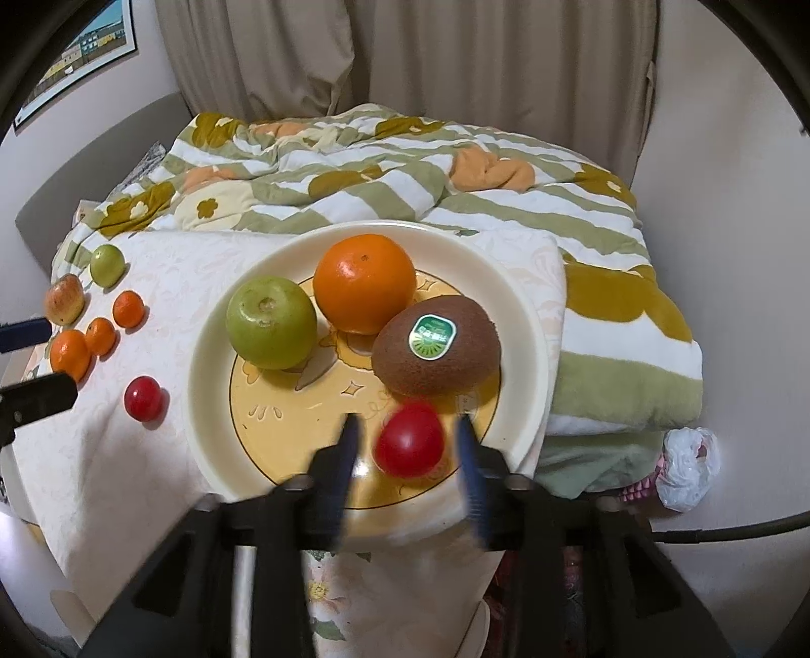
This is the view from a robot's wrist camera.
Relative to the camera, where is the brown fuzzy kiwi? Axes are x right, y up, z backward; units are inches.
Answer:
1.1, -0.2, -5.3
